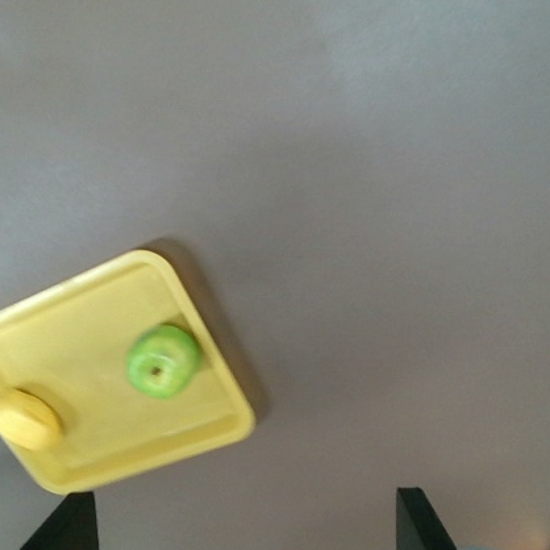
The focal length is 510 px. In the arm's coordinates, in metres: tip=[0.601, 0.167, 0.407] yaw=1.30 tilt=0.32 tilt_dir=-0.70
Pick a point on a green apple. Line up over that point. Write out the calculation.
Green apple: at (165, 358)
Spot straight below the gripper: (319, 215)
Error right in the image ≈ -0.162 m
Error up in the image ≈ -0.145 m
Image right, in the arm's axes = (cos(yaw), sin(yaw)) = (cos(1.30), sin(1.30)) = (0.267, 0.964)
Image up, in the arm's axes = (-sin(yaw), cos(yaw)) = (-0.964, 0.267)
Move = error right × image right + error up × image up = -0.162 × (0.267, 0.964) + (-0.145) × (-0.964, 0.267) = (0.097, -0.195) m
Target = tip + move = (0.601, 0.167) + (0.097, -0.195) = (0.698, -0.028) m
Distance to move = √(0.097² + (-0.195)²) = 0.218 m
Lined up to begin with (within 0.02 m)? 0.218 ≥ 0.02, so no
